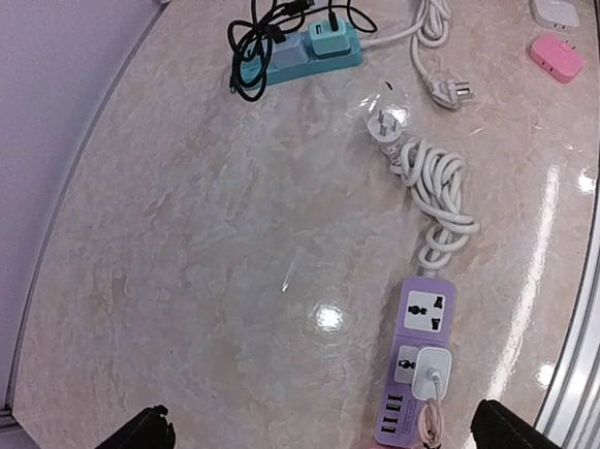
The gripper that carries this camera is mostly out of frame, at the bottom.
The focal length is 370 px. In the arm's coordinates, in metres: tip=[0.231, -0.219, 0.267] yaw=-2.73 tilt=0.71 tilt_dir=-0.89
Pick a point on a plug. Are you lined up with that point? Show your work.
Plug: pixel (448, 93)
Spot straight below the gripper: (378, 356)
Error right in the picture: about 0.097 m
Error up in the picture: about 0.263 m
Picture right, in the arm's axes = (cos(yaw), sin(yaw)) = (cos(-2.73), sin(-2.73)) = (-0.916, -0.400)
Picture up, in the arm's axes = (-sin(yaw), cos(yaw)) = (0.400, -0.916)
Move = error right * picture right + error up * picture up = 0.097 * (-0.916, -0.400) + 0.263 * (0.400, -0.916) = (0.016, -0.280) m
Target = tip + move = (0.231, -0.219) + (0.016, -0.280) = (0.247, -0.499) m
Length of the move = sqrt(0.016^2 + (-0.280)^2) = 0.280 m
Lined up (within 0.02 m)? 0.280 >= 0.02, so no
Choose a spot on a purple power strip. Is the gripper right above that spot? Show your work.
Purple power strip: pixel (422, 325)
Spot straight below the gripper: (378, 356)
Error right in the picture: about 0.042 m
Error up in the picture: about 0.027 m
Picture right, in the arm's axes = (cos(yaw), sin(yaw)) = (cos(-2.73), sin(-2.73)) = (-0.916, -0.400)
Picture up, in the arm's axes = (-sin(yaw), cos(yaw)) = (0.400, -0.916)
Move = error right * picture right + error up * picture up = 0.042 * (-0.916, -0.400) + 0.027 * (0.400, -0.916) = (-0.028, -0.042) m
Target = tip + move = (0.231, -0.219) + (-0.028, -0.042) = (0.203, -0.261) m
Length of the move = sqrt((-0.028)^2 + (-0.042)^2) = 0.050 m
Lined up (within 0.02 m)? 0.050 >= 0.02, so no
